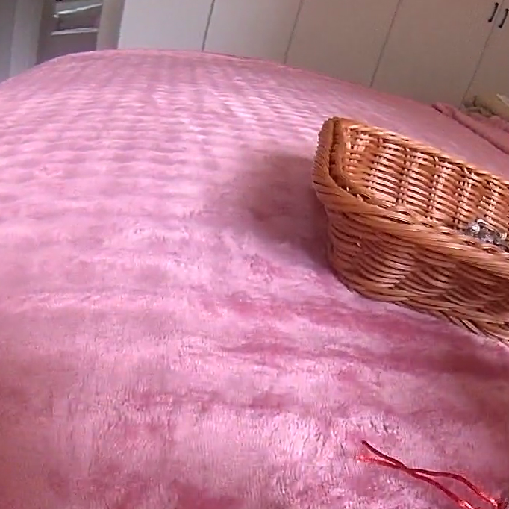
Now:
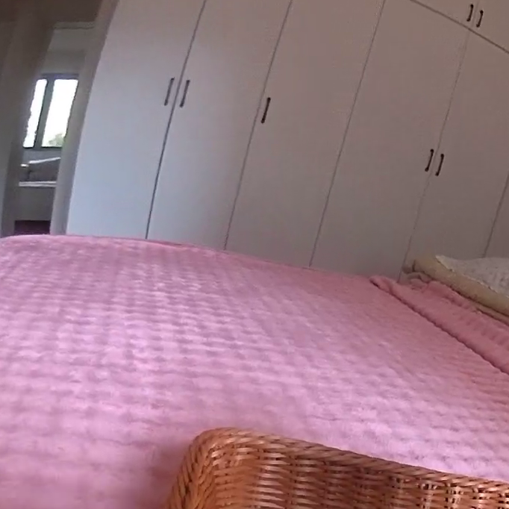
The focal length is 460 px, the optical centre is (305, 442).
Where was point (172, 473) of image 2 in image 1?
[289, 170]
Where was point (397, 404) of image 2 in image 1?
hidden
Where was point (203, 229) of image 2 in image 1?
[259, 55]
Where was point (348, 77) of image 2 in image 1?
out of view
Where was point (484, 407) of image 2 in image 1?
out of view
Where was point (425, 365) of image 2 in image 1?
[491, 165]
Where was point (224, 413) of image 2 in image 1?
hidden
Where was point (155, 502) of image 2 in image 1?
[279, 182]
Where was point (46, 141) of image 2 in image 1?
out of view
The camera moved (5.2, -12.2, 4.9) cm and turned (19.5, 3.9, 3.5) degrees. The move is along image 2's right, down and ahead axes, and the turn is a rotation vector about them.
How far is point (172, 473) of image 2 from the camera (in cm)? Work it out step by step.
Same point in image 1: (289, 170)
Lens distortion: too large to triangulate
Depth ~ 33.5 cm
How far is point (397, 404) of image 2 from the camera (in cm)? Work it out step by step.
Same point in image 1: hidden, so can't triangulate
Depth ~ 55.9 cm
